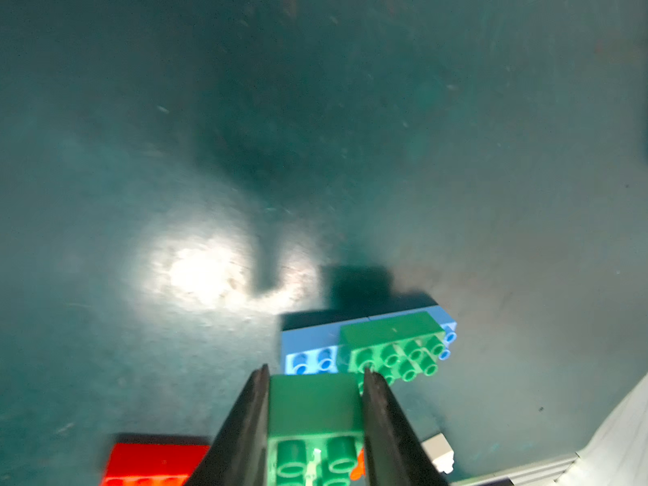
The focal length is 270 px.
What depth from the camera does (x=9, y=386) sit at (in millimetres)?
135

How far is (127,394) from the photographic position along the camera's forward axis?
16.0 cm

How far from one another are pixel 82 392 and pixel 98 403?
0.012 m

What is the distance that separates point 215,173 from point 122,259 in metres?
0.059

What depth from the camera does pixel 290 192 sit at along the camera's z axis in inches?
5.42

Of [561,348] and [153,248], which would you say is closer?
[153,248]

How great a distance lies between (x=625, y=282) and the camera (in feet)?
0.977

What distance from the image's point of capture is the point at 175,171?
117mm

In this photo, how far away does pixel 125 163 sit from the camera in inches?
4.33

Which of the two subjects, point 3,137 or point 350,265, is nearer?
point 3,137

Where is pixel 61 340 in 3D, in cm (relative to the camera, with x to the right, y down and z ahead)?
(-13.1, 4.5, 13.3)

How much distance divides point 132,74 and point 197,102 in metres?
0.023

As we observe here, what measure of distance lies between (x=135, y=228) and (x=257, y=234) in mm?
55

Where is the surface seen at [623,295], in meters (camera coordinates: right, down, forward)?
(0.334, 0.054, 0.310)

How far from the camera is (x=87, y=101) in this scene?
98 millimetres

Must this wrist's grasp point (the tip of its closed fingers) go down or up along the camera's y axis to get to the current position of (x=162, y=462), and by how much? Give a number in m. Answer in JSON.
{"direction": "down", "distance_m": 0.087}

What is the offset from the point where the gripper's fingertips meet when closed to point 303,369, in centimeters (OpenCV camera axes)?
(-1.0, 2.2, 6.7)

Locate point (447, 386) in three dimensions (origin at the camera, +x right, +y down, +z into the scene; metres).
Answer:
(0.122, 0.133, 0.273)

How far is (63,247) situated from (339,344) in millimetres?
143

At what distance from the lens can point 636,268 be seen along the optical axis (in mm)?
292

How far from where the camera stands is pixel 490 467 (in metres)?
0.414

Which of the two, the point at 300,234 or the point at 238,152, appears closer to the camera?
the point at 238,152

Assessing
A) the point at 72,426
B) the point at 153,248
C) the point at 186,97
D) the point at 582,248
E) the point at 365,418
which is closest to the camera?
the point at 365,418

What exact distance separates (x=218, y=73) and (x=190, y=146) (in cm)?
3.0

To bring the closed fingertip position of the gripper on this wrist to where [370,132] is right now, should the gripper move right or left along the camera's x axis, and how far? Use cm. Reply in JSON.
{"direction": "right", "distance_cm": 2.5}

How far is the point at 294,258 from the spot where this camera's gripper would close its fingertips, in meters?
0.073

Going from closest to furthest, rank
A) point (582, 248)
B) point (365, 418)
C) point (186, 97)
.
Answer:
point (365, 418) < point (186, 97) < point (582, 248)
